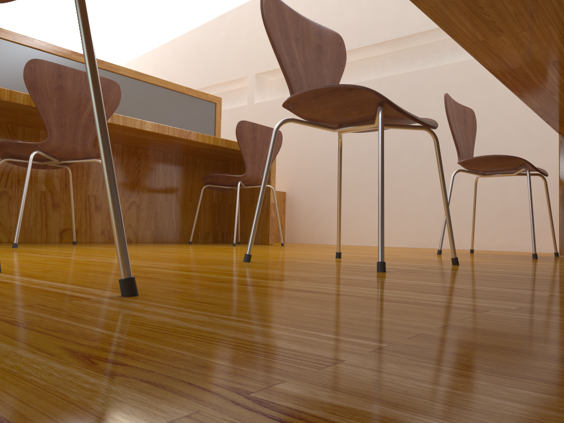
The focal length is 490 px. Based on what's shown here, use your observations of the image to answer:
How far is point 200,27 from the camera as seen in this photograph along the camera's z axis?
15.7 feet

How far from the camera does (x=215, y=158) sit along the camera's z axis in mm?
3235

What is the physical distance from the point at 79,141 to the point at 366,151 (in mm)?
2155

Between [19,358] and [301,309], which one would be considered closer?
[19,358]

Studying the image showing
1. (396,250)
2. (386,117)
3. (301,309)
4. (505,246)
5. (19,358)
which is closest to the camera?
(19,358)

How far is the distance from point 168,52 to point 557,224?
3994 millimetres

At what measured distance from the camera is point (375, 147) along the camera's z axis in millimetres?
3499

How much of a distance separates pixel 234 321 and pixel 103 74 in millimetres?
2701

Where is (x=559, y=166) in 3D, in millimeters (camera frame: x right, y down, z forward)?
(1275, -208, 2240)

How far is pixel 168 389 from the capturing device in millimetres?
214

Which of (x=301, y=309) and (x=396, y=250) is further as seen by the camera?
(x=396, y=250)

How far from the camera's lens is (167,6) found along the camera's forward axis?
5.35 metres

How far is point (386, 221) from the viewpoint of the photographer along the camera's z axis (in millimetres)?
3415

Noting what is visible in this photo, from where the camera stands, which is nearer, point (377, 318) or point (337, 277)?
point (377, 318)

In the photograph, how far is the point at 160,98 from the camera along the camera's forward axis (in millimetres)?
3053

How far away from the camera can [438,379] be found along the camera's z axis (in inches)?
9.4

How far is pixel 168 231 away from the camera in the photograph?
3029mm

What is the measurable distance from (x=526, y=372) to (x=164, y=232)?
288 centimetres

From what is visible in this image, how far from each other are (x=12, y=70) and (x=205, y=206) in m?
1.37

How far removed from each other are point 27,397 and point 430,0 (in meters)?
1.04

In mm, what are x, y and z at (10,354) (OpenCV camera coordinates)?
(-148, 78, 266)

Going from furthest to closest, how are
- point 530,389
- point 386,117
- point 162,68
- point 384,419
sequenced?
point 162,68 → point 386,117 → point 530,389 → point 384,419

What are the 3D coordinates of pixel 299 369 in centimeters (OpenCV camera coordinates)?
(1, 8, 25)
